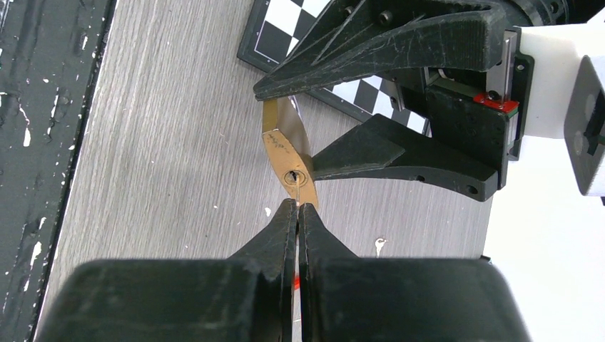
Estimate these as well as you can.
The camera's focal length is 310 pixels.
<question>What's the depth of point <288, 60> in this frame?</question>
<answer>177 millimetres.</answer>
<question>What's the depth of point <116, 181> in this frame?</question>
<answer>280 millimetres.</answer>
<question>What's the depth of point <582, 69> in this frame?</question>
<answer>120 millimetres.</answer>
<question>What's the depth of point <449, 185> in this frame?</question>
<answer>190 millimetres.</answer>
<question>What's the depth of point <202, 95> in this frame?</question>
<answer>315 millimetres.</answer>
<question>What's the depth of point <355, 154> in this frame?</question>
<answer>215 millimetres.</answer>
